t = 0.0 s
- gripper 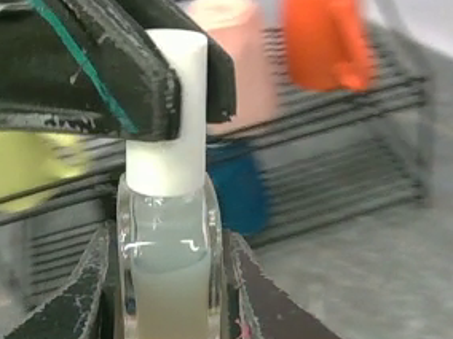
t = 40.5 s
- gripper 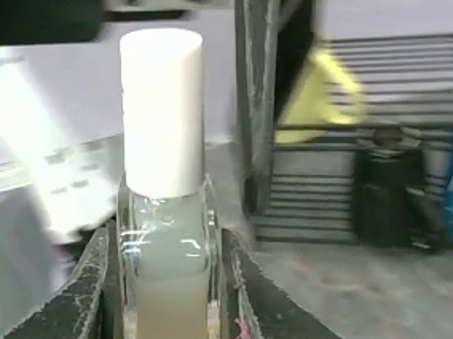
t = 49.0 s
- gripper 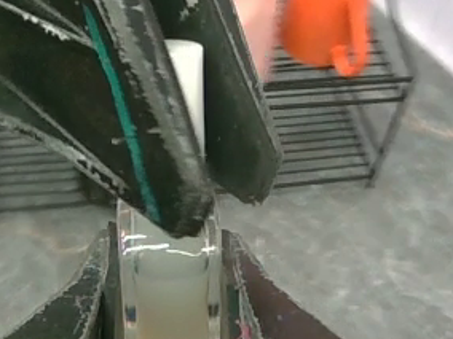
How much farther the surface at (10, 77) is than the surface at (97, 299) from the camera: 3.4 cm.
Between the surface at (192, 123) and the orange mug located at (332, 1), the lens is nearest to the surface at (192, 123).
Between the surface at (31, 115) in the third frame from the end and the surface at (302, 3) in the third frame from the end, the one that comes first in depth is the surface at (31, 115) in the third frame from the end.
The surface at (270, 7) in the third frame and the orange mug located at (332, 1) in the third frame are 6.4 cm apart.
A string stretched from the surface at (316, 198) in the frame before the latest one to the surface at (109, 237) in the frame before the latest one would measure 60.3 cm.
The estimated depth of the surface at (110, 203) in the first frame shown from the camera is 57.6 cm.
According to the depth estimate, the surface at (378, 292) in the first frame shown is 59.7 cm from the camera.
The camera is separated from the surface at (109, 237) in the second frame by 13.1 cm.
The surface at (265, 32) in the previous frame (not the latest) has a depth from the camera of 12.9 cm.
